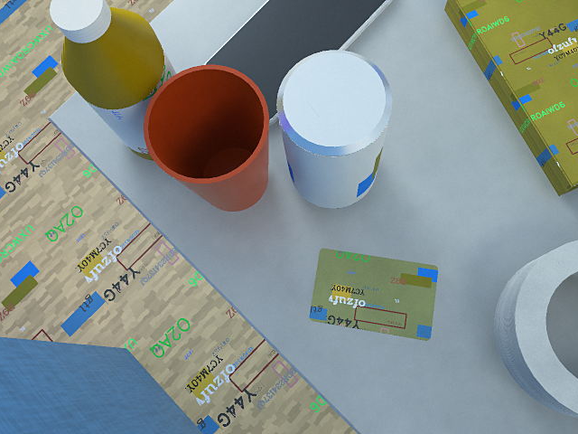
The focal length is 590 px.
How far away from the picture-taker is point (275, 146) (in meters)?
0.461

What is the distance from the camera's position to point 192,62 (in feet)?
1.589

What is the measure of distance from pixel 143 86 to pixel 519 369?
0.297 metres

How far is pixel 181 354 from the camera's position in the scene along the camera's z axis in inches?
45.85

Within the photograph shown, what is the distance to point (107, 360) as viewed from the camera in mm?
1001

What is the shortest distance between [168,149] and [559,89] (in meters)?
0.281

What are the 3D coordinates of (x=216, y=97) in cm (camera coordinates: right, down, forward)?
(-4.9, -8.0, 39.1)

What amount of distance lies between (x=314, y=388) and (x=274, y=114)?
207 millimetres

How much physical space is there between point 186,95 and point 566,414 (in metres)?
0.324

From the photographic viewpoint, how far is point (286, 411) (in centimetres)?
112.6

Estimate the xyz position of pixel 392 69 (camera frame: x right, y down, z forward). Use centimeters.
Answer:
(8.2, -11.7, 47.1)

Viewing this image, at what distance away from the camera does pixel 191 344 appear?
1168mm

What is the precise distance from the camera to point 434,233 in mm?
436

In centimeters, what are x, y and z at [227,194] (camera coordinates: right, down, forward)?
(-4.1, -1.4, 38.3)

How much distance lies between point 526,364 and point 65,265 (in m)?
1.059

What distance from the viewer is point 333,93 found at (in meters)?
0.336

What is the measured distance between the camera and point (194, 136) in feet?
1.377
